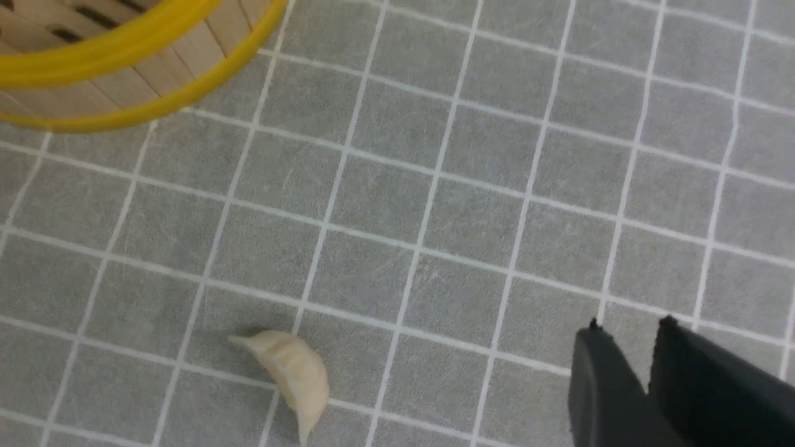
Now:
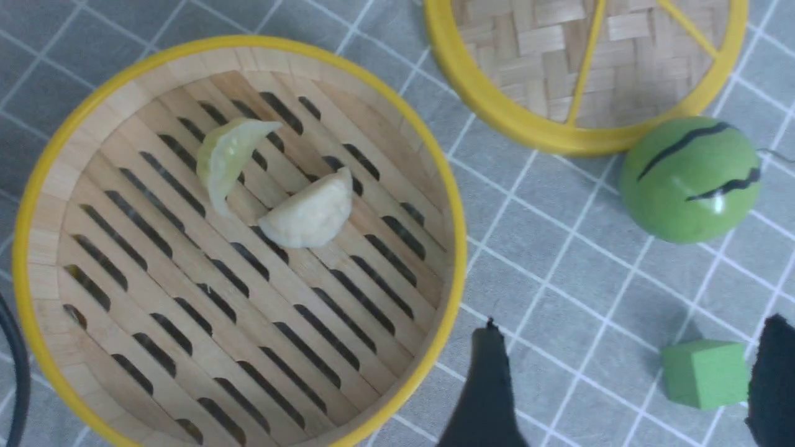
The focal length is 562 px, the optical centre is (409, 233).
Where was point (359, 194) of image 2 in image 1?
out of view
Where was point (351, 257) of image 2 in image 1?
out of view
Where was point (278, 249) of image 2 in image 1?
out of view
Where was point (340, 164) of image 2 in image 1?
out of view
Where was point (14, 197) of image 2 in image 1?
out of view
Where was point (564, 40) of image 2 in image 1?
out of view
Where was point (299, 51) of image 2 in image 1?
out of view
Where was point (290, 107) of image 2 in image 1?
out of view
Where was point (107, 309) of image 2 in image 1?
out of view
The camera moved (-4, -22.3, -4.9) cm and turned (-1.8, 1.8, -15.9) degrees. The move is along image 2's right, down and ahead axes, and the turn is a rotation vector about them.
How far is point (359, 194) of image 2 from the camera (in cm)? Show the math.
In image 1: out of view, so can't triangulate
Depth ≈ 33.2 cm
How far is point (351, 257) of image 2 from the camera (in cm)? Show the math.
In image 1: out of view, so can't triangulate
Depth ≈ 32.7 cm
